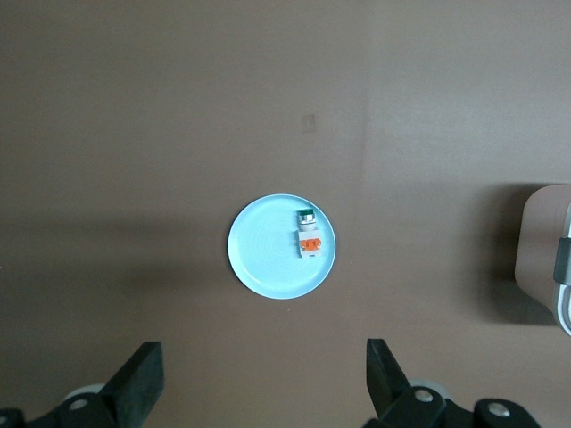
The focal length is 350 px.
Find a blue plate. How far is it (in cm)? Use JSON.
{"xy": [266, 260], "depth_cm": 61.2}
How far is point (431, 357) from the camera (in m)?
0.640
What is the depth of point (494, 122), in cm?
58.0
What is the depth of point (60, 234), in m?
0.609
